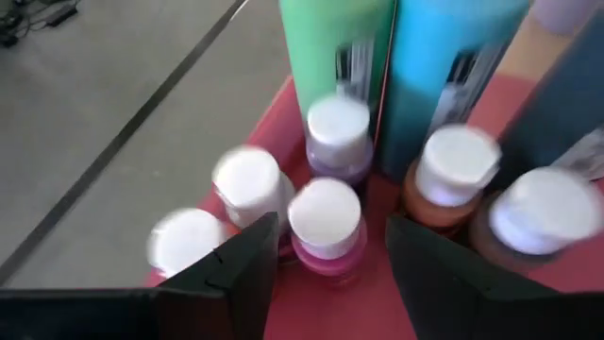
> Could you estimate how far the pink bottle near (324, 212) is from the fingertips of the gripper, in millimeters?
6 millimeters
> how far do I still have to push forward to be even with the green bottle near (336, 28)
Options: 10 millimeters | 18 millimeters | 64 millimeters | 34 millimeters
34 millimeters
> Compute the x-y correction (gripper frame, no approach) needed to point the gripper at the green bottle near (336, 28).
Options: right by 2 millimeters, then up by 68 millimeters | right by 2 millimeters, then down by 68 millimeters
right by 2 millimeters, then up by 68 millimeters
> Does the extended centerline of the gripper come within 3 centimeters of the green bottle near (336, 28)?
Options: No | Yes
No
